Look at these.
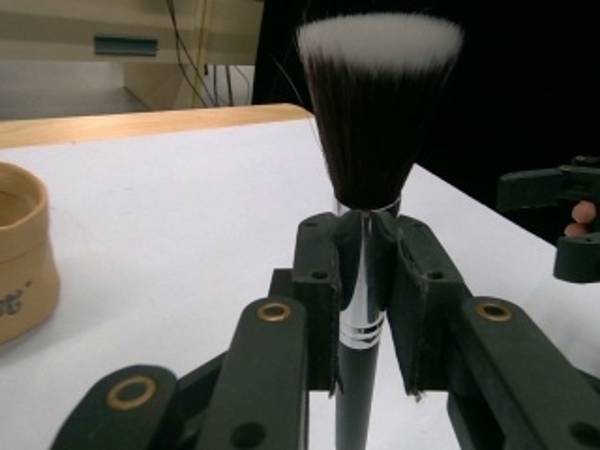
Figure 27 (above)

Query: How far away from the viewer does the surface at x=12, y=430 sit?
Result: ~19.4cm
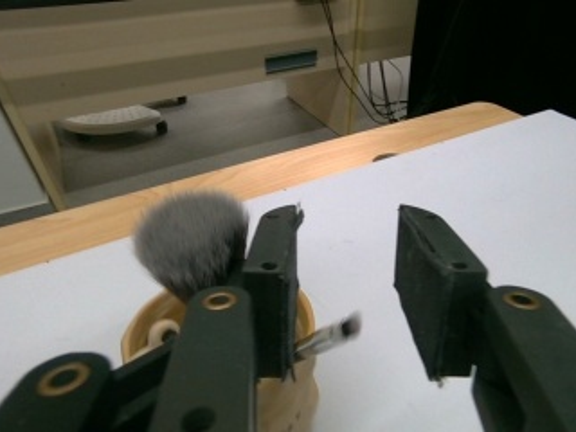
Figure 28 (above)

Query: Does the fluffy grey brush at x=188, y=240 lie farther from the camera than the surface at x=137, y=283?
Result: no
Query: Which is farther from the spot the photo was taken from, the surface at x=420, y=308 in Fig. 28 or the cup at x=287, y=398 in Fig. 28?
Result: the cup at x=287, y=398 in Fig. 28
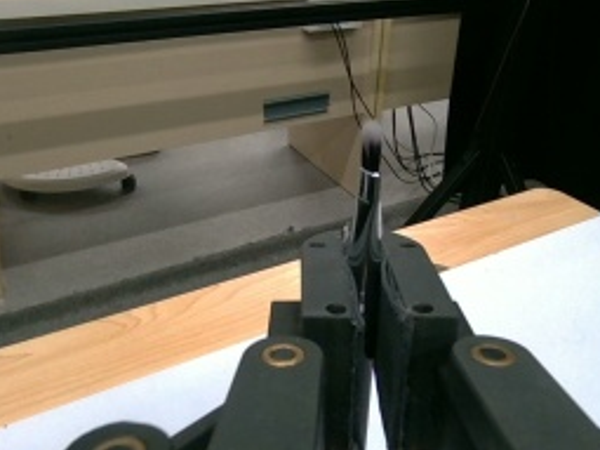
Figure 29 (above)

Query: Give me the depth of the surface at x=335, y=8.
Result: ~104.9cm
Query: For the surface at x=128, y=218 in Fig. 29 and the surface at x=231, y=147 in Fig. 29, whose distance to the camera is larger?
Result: the surface at x=231, y=147 in Fig. 29
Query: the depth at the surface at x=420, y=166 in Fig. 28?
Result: ~39.9cm
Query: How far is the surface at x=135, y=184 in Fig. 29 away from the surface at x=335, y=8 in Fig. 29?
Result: ~113.1cm
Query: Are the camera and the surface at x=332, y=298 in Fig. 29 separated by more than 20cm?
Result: no
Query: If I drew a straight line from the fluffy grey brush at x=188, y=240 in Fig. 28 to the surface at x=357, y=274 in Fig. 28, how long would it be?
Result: ~21.7cm
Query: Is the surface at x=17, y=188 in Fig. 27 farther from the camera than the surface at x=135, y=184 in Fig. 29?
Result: no
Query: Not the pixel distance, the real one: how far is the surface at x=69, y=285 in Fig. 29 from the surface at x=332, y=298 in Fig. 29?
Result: ~147.2cm
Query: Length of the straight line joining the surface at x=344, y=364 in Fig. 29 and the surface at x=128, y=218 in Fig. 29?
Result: ~173.1cm
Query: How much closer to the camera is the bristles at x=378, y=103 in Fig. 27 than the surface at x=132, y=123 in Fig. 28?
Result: 163.9cm
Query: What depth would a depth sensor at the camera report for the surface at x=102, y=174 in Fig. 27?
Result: ~37.1cm
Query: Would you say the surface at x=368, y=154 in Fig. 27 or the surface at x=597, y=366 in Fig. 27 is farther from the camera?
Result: the surface at x=597, y=366 in Fig. 27
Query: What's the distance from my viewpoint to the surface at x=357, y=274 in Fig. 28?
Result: ~28.6cm
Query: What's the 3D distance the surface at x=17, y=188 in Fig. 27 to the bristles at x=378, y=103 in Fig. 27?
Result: ~23.0cm
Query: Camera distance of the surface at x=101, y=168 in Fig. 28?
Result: ~160.9cm
